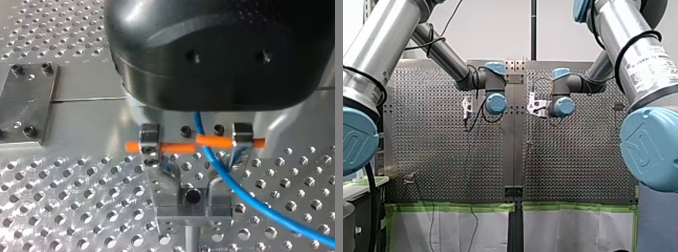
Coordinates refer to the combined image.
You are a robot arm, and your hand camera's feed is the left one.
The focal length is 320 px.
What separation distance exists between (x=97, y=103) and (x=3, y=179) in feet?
0.345

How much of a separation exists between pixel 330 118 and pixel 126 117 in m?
0.192

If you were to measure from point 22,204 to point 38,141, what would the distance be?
0.188 ft

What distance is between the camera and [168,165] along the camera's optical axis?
106 mm

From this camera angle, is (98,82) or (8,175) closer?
(8,175)

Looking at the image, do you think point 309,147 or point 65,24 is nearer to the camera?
point 309,147

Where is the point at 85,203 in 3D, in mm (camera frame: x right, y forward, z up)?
(-66, 259, -62)

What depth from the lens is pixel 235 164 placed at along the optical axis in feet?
0.323

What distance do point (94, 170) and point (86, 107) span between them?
0.071m

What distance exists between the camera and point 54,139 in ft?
0.975

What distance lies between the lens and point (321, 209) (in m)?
0.241

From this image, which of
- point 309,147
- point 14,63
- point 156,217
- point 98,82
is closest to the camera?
point 156,217

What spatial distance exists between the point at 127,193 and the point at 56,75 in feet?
0.512

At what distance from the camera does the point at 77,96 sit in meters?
0.325

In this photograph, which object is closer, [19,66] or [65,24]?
[19,66]

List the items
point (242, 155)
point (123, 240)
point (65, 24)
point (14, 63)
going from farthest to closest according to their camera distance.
point (65, 24), point (14, 63), point (123, 240), point (242, 155)

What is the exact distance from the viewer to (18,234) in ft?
0.816

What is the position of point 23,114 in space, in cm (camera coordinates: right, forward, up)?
(-13.5, 30.9, 1.0)

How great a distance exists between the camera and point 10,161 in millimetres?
286

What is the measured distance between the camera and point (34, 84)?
0.332m

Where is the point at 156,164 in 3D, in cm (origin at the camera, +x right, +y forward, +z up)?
(-0.3, 9.8, -1.2)

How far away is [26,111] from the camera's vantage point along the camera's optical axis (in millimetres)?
311

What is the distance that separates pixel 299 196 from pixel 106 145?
0.171 meters
